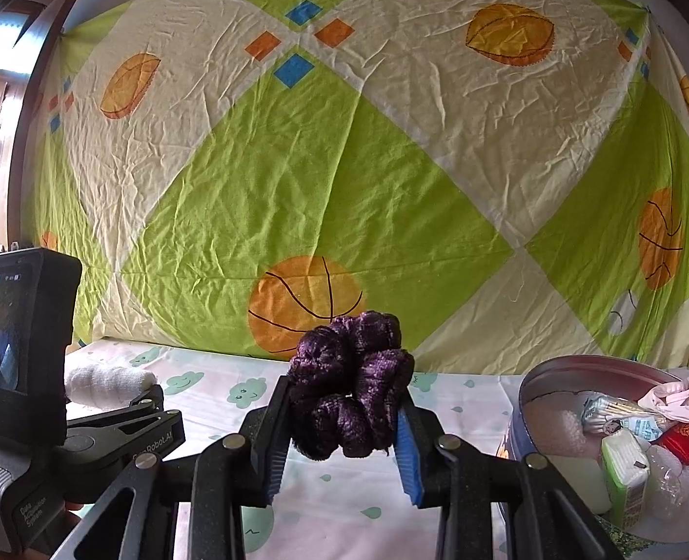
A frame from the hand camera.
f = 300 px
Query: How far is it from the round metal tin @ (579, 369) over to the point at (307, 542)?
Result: 32.5 cm
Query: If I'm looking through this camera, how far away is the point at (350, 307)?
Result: 34.6 cm
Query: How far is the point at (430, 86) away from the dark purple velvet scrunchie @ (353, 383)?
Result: 32.1 cm
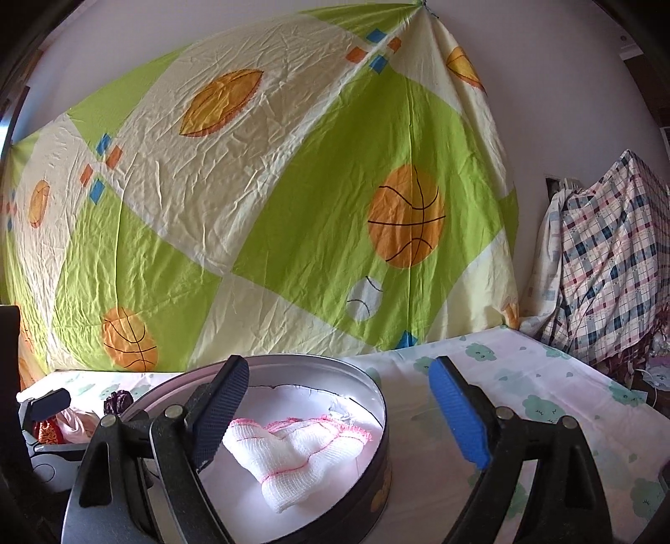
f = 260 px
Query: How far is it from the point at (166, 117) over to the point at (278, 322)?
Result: 42.3 cm
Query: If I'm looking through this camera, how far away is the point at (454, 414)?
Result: 8.2 cm
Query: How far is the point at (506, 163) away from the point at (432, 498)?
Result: 50.5 cm
